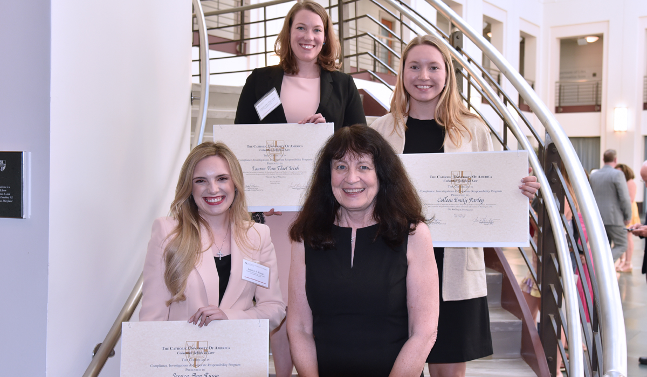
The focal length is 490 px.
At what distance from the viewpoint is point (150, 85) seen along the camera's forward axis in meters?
2.29

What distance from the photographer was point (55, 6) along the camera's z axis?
154 centimetres

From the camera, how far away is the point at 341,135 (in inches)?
61.1

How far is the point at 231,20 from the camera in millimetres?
8258

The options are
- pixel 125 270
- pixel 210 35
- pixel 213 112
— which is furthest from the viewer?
pixel 210 35

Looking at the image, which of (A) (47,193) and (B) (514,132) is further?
(B) (514,132)

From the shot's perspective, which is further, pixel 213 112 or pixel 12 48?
pixel 213 112

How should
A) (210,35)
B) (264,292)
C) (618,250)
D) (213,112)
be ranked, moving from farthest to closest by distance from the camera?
1. (210,35)
2. (618,250)
3. (213,112)
4. (264,292)

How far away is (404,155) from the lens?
1801 millimetres

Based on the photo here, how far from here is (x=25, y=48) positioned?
155 centimetres

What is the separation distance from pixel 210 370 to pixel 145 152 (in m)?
1.23

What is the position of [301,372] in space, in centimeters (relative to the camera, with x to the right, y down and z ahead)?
(-6, 55, 146)

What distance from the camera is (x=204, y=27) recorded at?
9.69 feet

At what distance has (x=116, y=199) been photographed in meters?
1.98

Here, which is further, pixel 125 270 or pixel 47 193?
pixel 125 270

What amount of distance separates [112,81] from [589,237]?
71.7 inches

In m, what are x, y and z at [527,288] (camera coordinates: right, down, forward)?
(1.52, 0.75, 3.66)

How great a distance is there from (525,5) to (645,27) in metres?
2.91

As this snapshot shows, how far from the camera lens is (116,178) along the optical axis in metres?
1.97

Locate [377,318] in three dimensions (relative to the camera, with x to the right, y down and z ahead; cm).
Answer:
(16, 38, 146)

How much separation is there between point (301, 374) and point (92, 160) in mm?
1065

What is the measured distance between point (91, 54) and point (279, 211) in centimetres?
92

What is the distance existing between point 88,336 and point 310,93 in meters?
1.30
